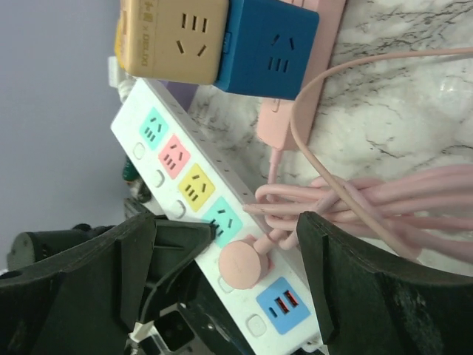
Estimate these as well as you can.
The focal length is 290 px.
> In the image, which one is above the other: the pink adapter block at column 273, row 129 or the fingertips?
the pink adapter block at column 273, row 129
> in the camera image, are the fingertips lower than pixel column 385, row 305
nope
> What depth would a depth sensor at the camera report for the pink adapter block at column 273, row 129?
roughly 24.7 cm
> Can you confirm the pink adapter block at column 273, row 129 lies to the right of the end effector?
yep
